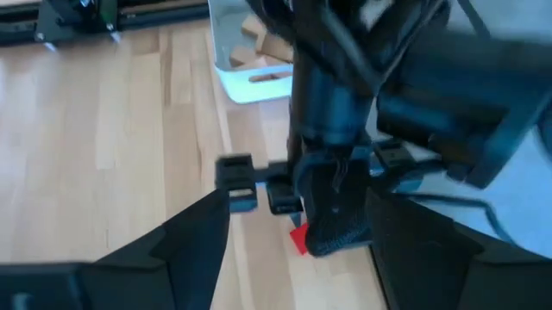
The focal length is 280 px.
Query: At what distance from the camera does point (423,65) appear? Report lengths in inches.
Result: Its depth is about 5.2 inches.
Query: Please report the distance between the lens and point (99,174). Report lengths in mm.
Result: It's 379 millimetres away.
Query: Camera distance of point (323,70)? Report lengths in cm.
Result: Close to 15.6 centimetres.
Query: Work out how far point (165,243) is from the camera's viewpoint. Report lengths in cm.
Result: 6.4 centimetres, roughly.
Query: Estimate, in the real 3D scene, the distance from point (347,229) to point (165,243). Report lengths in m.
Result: The distance is about 0.137 metres.
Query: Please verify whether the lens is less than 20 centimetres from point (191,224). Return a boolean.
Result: True
